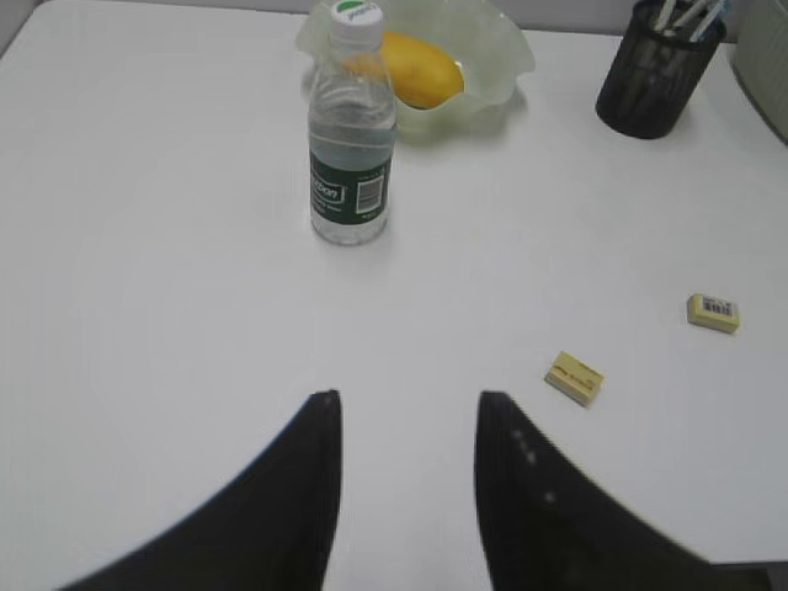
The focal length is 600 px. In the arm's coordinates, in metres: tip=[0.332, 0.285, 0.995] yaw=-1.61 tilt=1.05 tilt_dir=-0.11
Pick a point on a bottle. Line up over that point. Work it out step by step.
Bottle: at (351, 137)
Where the gripper would land: below the image
Offset right in the image ≈ -0.016 m
Offset up in the image ≈ 0.259 m
Image right, in the arm's axes = (cos(yaw), sin(yaw)) = (cos(-1.61), sin(-1.61)) = (-0.039, -0.999)
Image up, in the arm's axes = (-sin(yaw), cos(yaw)) = (0.999, -0.039)
Move = offset right × image right + offset up × image up = -0.016 × (-0.039, -0.999) + 0.259 × (0.999, -0.039) = (0.259, 0.006) m
Goal = tip + move = (0.332, 0.285) + (0.259, 0.006) = (0.591, 0.291) m
Distance to move = √(0.259² + 0.006²) = 0.259 m
Lined up to begin with (within 0.02 m)? 0.259 ≥ 0.02, so no
